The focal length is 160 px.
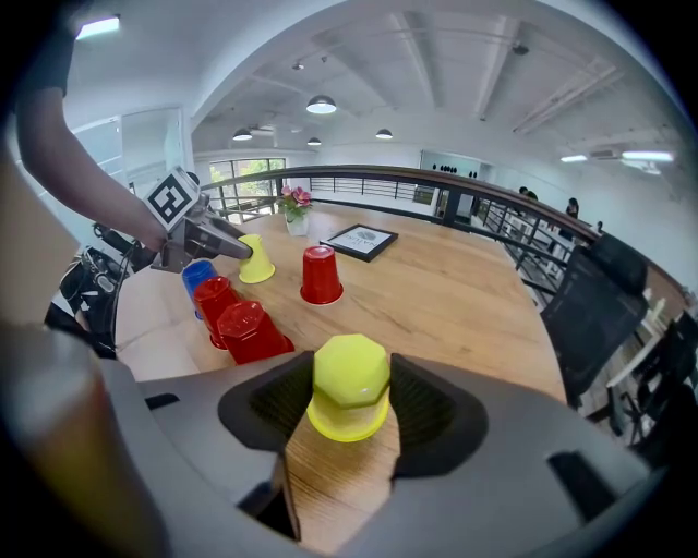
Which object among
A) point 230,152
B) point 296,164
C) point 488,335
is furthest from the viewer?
point 296,164

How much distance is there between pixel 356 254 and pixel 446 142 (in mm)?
5999

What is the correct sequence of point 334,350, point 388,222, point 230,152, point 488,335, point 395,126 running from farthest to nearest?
point 395,126 → point 230,152 → point 388,222 → point 488,335 → point 334,350

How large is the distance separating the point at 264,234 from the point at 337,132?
21.458 ft

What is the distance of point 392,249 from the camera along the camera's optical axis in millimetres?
441

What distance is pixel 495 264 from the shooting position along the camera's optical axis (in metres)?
0.41

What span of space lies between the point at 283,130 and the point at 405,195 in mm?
4588

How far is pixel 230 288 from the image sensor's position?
0.17m

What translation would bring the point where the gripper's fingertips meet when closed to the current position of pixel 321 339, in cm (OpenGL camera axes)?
(-3.5, -3.0, -9.7)

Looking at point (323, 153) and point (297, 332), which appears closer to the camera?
point (297, 332)

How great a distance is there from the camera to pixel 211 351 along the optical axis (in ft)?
0.55

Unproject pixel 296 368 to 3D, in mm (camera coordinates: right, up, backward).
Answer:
(-28, -46, -72)

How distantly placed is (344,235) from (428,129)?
5860mm

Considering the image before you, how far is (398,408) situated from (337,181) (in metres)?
7.06

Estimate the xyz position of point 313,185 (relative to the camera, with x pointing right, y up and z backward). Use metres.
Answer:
(-1.685, 3.826, -6.396)

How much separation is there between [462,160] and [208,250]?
22.153ft

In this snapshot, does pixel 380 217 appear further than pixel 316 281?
Yes

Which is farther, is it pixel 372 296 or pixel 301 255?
pixel 301 255

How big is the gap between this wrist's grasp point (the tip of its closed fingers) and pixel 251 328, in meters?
0.08

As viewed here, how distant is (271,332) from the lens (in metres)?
0.14

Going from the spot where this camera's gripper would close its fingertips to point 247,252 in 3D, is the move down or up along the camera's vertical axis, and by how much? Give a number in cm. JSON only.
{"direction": "up", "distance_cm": 9.3}

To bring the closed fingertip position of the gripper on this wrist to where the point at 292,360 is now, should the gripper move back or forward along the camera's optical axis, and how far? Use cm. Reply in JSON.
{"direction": "back", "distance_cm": 2.8}

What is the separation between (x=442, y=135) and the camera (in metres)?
3.70

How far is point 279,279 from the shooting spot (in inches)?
11.98

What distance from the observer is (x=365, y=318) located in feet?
0.78

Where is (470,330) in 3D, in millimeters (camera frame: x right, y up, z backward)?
(183, -86, -218)

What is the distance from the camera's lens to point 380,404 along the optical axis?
0.289 ft
